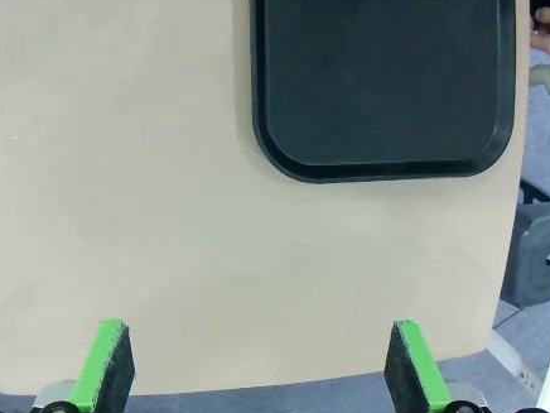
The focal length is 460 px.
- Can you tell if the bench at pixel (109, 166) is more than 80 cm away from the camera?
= No.
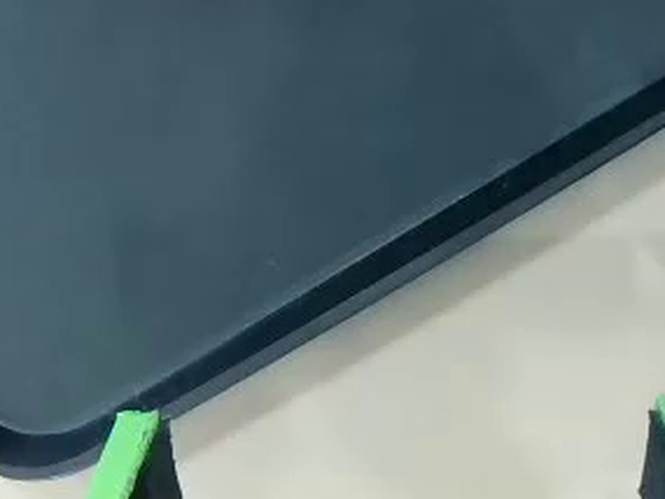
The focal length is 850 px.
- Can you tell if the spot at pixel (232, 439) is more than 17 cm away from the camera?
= Yes.
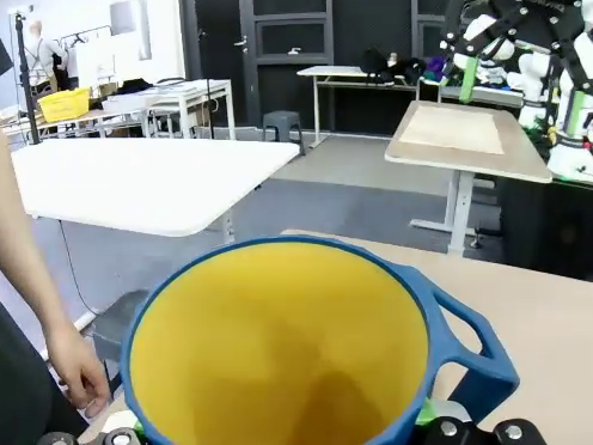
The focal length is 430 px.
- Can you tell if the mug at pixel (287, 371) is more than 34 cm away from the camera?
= No.
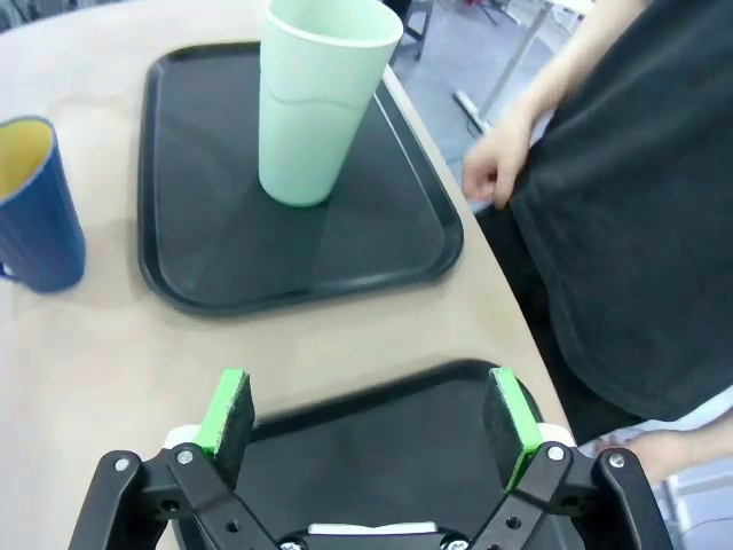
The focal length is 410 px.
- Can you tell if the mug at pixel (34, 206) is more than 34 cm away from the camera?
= No.
